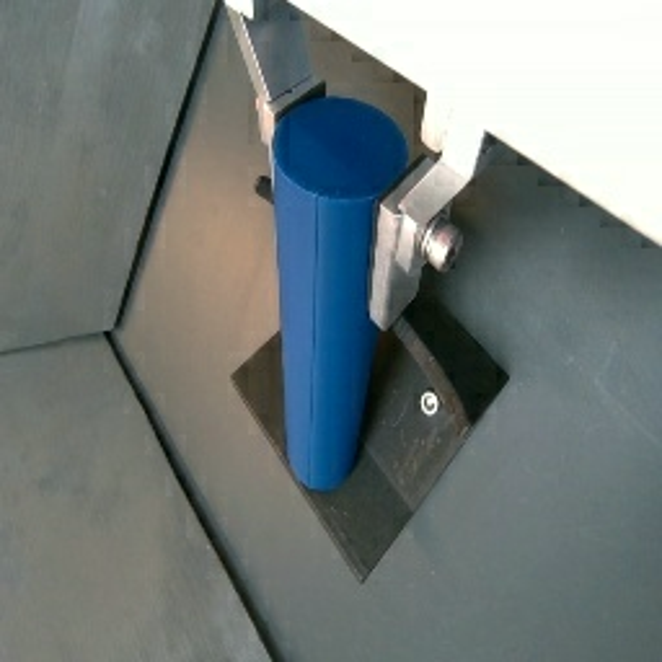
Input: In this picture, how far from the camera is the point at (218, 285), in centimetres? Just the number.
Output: 30.9
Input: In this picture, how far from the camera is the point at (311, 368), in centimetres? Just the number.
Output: 16.5
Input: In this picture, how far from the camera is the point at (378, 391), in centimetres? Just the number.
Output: 23.2
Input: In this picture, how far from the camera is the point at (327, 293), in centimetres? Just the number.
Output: 13.9
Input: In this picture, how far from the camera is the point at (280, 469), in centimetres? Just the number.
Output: 28.6
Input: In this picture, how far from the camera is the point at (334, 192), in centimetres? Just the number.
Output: 11.9
